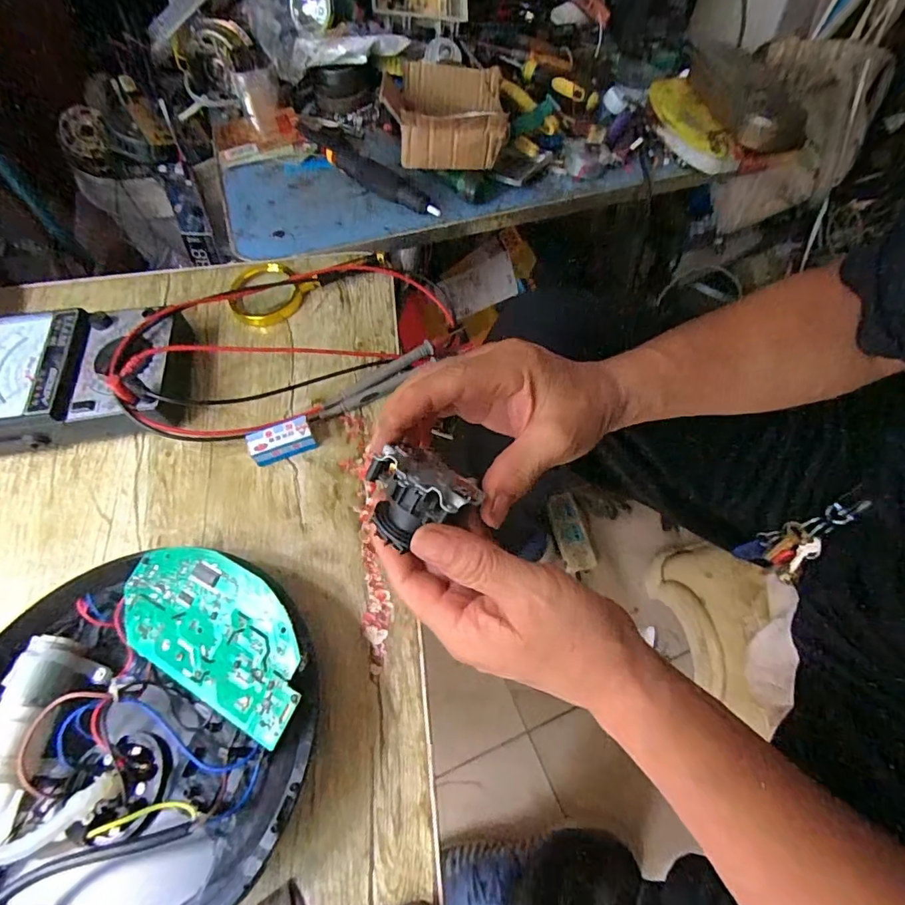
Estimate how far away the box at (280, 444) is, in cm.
40.3
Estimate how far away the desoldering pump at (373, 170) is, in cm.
56.8
